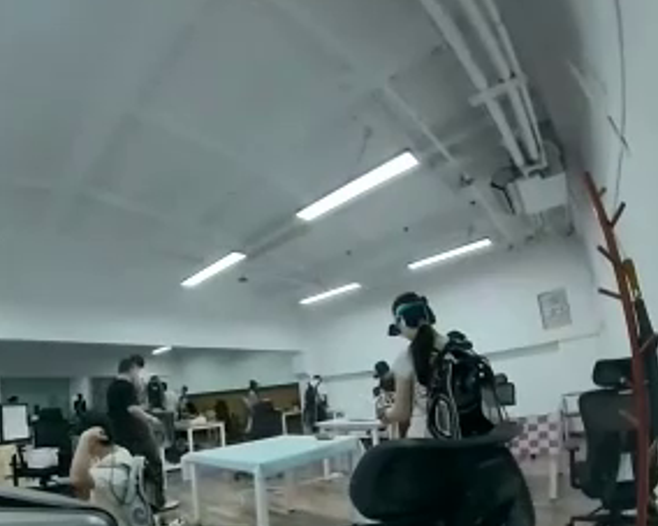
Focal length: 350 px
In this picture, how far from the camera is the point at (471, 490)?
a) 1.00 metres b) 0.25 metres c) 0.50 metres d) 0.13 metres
c
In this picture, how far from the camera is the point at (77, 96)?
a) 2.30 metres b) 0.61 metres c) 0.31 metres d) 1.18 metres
a
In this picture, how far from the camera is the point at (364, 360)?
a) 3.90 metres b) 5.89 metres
b
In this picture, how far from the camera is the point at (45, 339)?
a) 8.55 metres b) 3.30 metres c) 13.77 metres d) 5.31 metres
b
